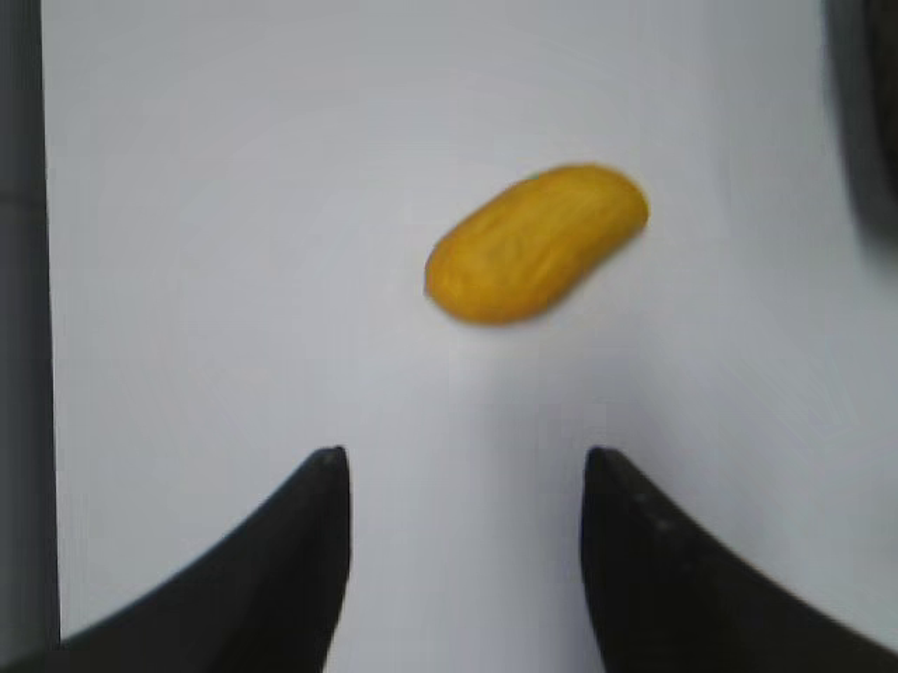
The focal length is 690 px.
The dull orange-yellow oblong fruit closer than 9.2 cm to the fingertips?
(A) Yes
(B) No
B

